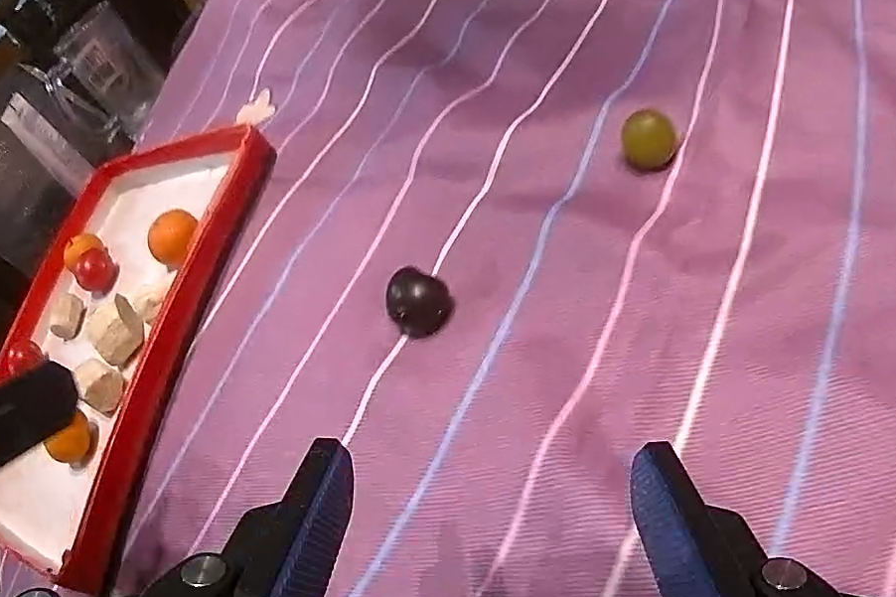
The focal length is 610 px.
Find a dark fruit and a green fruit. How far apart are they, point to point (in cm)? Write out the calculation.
Dark fruit: pixel (417, 300), depth ≈ 25.0 cm
Green fruit: pixel (649, 138), depth ≈ 25.5 cm
Offset across the image ≈ 12.1 cm
Depth offset = 25.5 − 25.0 = 0.5 cm
Distance = √(offset across the image² + depth offset²) = √(12.1² + 0.5²) = 12.1 cm
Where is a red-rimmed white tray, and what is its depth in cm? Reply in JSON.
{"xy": [59, 516], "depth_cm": 27.7}
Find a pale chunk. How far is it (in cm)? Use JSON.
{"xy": [113, 327], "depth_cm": 30.6}
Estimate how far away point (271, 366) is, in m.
0.281
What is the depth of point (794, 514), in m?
0.169
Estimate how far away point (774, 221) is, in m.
0.231
